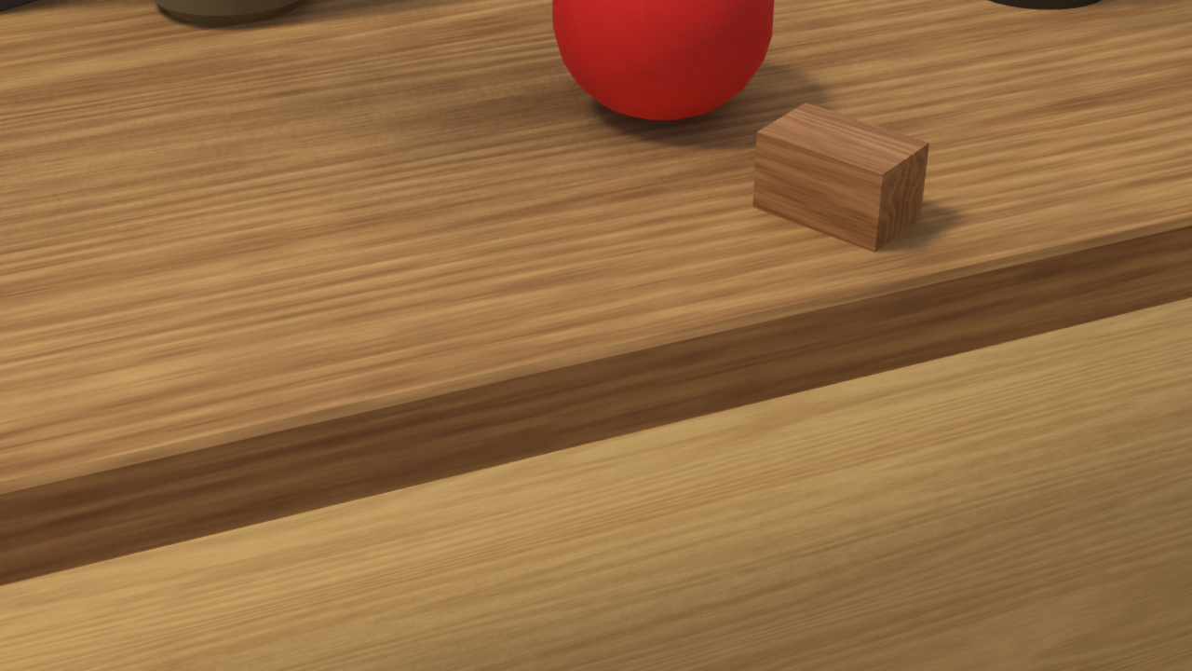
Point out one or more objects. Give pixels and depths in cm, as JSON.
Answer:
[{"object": "block", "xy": [840, 176], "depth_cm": 47.5}]

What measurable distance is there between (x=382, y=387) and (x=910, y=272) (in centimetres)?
15.2

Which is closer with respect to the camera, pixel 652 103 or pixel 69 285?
pixel 69 285

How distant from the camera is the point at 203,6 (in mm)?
609

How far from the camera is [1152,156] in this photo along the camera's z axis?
528 mm

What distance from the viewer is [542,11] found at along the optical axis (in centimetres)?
62.9

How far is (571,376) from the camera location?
43.6 centimetres

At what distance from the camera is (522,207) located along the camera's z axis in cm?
50.1

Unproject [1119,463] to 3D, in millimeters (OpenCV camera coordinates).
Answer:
(512, 125, 1645)

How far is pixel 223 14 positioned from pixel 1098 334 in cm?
141.1

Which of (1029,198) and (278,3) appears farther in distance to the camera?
(278,3)

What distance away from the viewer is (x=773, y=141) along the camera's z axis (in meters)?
0.485

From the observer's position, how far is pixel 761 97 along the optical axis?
565mm

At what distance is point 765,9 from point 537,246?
11.2cm

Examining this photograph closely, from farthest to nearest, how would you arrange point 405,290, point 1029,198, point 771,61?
point 771,61 > point 1029,198 > point 405,290

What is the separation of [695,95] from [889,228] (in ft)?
0.266

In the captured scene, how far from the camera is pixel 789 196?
49.0cm

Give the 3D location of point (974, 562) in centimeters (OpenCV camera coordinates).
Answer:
(34.2, 20.5, 152.2)
